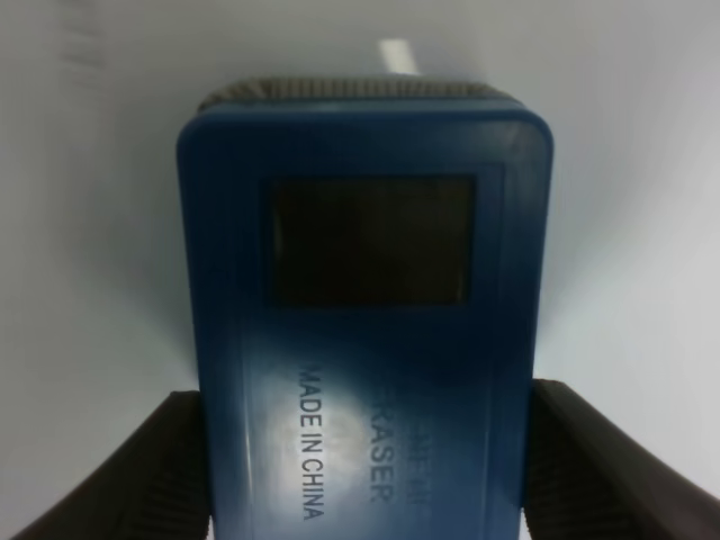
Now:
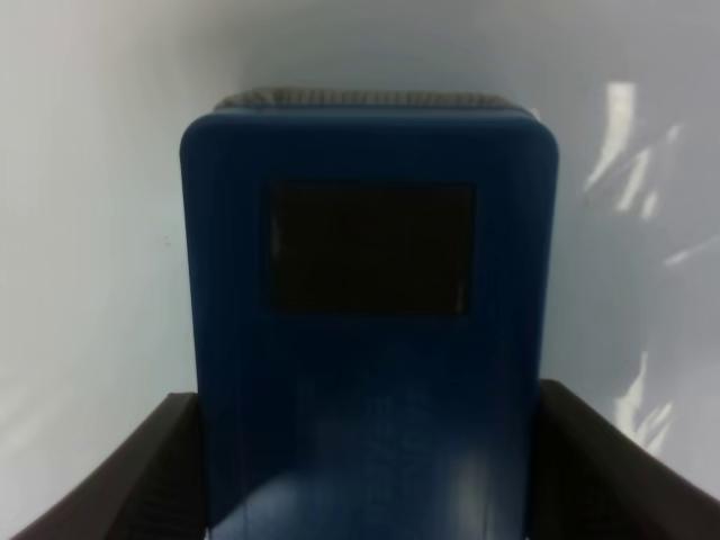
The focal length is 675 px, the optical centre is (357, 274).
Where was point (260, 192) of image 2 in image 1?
moved
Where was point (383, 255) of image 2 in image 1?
moved
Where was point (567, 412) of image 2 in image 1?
on the gripper
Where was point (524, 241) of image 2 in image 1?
moved
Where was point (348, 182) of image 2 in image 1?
moved
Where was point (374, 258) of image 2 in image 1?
moved
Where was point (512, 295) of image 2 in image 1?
moved
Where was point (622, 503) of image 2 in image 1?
on the gripper
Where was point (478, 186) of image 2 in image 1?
moved
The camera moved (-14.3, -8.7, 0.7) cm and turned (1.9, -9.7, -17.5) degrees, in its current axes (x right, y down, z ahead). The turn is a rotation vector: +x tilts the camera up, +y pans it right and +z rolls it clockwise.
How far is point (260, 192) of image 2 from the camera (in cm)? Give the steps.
Match in image 1: it moved, so can't triangulate
Depth by eye ≈ 9.4 cm
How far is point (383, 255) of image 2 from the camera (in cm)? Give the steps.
Match in image 1: it moved, so can't triangulate
Depth by eye ≈ 9.6 cm
